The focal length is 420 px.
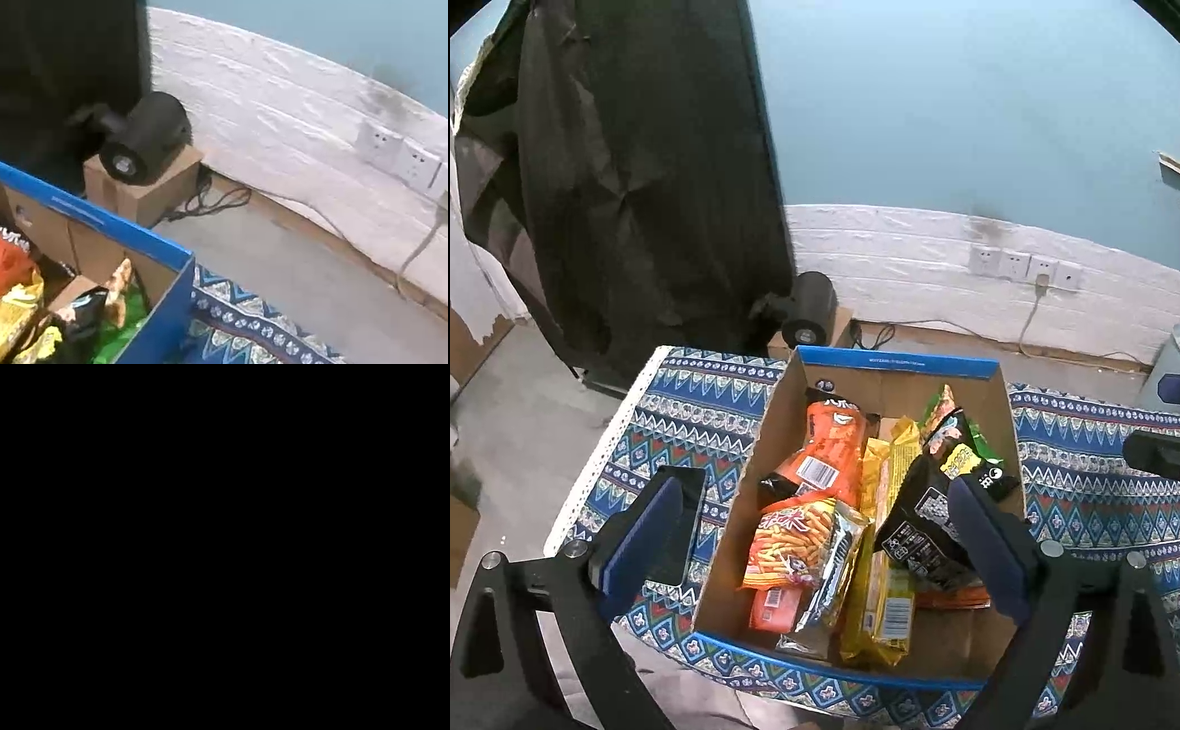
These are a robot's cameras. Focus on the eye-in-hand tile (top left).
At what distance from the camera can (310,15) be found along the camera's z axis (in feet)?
2.394

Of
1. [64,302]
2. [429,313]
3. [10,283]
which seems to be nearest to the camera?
[10,283]

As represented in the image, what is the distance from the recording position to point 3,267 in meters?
0.313

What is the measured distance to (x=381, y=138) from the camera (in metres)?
0.785

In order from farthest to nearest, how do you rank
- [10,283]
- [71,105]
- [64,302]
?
[71,105] > [64,302] > [10,283]

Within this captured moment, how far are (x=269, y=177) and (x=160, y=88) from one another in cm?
32.8

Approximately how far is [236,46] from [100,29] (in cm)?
27.1

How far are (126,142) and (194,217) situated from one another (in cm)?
25.5

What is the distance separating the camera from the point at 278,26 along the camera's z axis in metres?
0.775

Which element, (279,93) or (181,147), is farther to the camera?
(181,147)

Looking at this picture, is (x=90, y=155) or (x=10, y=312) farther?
(x=90, y=155)

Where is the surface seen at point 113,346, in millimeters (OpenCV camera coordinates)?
(-76, 118, 278)

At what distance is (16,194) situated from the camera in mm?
374

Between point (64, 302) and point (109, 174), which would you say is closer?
point (64, 302)

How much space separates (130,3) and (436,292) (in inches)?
35.29

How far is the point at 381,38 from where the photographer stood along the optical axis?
68.6cm

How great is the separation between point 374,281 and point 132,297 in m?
0.746

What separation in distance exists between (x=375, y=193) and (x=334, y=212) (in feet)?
0.397

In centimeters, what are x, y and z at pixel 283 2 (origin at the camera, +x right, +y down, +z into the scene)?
(13.3, -33.2, 74.0)

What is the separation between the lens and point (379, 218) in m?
0.873

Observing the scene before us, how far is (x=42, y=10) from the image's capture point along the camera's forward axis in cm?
64.1

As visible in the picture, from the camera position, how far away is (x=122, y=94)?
928mm

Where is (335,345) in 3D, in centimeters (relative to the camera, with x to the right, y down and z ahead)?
(24.1, 30.6, 79.3)
